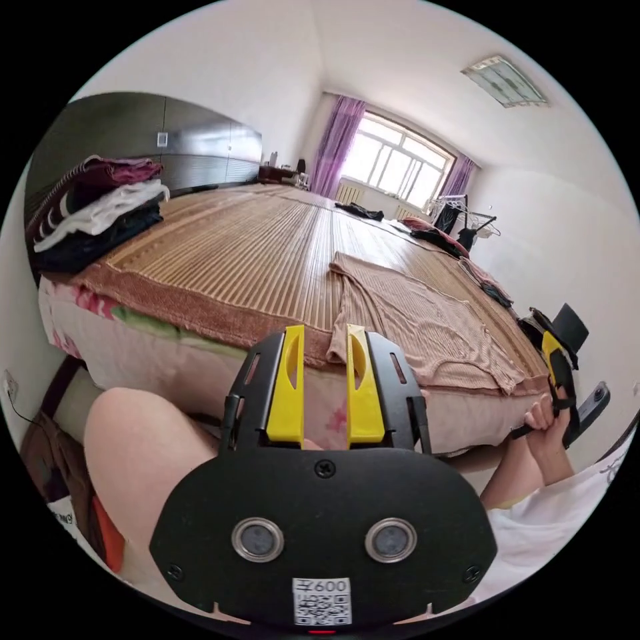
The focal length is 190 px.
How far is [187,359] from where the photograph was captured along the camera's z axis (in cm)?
24.8

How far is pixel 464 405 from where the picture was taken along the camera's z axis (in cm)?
33.0

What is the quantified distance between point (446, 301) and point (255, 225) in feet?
2.654

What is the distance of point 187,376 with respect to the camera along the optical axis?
0.831ft

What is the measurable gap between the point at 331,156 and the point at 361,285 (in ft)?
15.582

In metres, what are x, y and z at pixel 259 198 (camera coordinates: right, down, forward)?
(-0.408, -0.827, 1.032)

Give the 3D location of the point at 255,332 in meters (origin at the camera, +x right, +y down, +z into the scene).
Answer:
(-0.106, 0.011, 0.287)

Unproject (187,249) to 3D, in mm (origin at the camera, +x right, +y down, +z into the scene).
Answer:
(-351, -196, 394)

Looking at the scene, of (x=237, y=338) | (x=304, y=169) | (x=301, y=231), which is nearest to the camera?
(x=237, y=338)

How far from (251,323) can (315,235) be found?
59.4 cm

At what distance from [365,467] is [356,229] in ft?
3.998

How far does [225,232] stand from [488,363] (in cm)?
92.8

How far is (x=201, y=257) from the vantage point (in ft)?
1.282

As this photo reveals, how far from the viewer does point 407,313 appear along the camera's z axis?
1.547 ft

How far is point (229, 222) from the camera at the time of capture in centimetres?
60.1

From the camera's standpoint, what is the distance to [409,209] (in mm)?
3941

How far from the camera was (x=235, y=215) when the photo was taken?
0.671m

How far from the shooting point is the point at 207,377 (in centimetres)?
25.7

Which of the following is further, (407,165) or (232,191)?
(407,165)

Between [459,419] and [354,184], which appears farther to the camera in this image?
[354,184]

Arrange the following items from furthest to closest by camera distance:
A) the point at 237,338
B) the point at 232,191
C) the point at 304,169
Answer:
the point at 304,169 > the point at 232,191 > the point at 237,338

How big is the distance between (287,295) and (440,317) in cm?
47.6

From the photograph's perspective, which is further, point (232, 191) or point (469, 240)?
point (469, 240)
